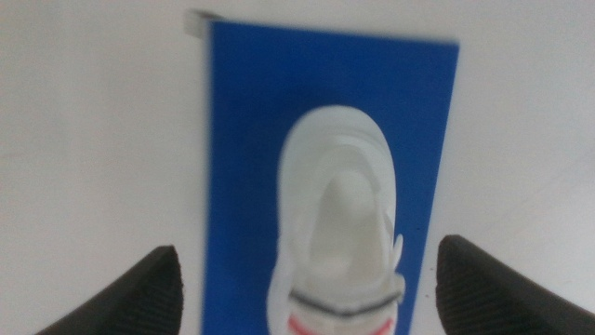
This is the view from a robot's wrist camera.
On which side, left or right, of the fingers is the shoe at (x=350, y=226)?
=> right
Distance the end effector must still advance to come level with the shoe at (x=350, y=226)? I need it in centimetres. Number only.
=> 6.0
